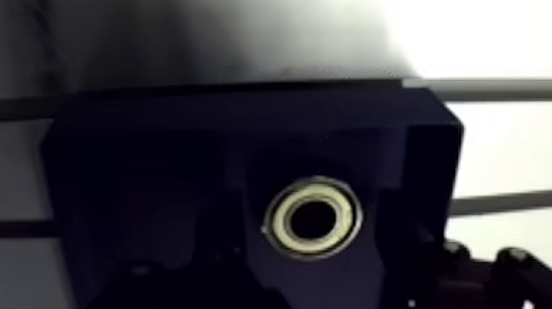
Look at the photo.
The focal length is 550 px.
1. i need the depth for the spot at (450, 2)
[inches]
Approximately 6.7 in.
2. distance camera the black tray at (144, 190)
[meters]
Approximately 0.177 m.
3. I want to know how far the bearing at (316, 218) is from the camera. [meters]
Approximately 0.183 m.
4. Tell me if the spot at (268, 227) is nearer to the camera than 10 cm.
No.
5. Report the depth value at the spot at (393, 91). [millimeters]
Approximately 175 mm.
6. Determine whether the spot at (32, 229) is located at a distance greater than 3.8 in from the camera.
Yes.
